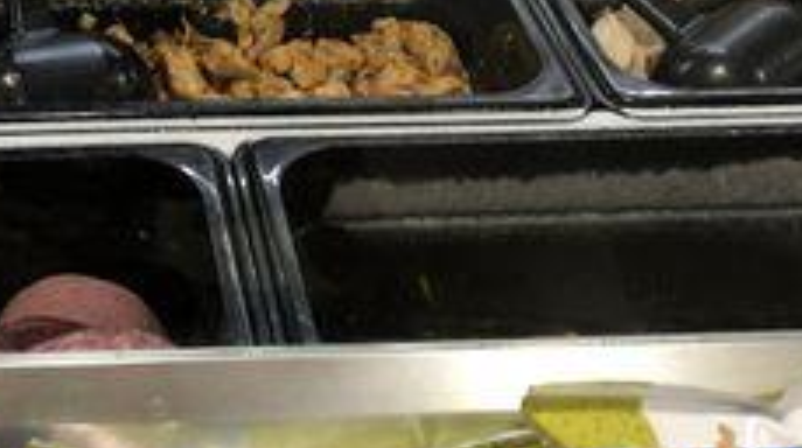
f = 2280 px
Input: How far is the salami slice at <71, 313> from me, looking through this camera?
Output: ~0.932 m
Input: Now determine: the surface at <75, 99> or the surface at <460, 365>, which is farther from the camera?
Output: the surface at <75, 99>
Input: What distance separates the surface at <516, 162> from the camera?
Output: ~0.961 m
Input: How far away does the surface at <295, 19> sit from the point where this was shot?
Output: ~1.147 m
